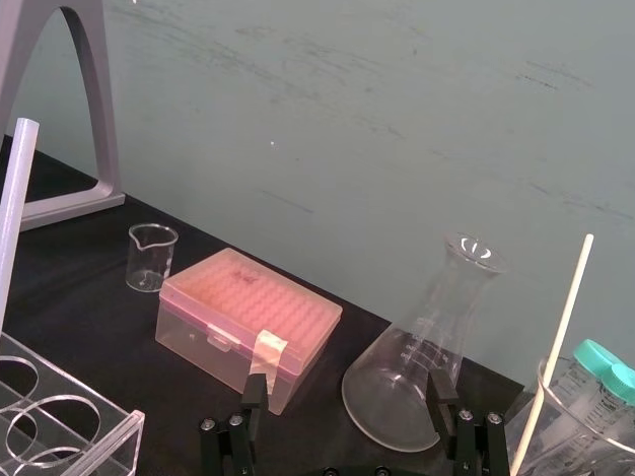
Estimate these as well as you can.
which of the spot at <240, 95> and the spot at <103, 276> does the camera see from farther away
It would be the spot at <240, 95>.
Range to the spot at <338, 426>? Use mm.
Roughly 284 mm.
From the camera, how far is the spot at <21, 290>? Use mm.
It's roughly 304 mm from the lens.
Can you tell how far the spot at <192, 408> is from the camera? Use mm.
That's 260 mm.
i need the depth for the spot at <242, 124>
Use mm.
The spot at <242, 124> sits about 699 mm away.
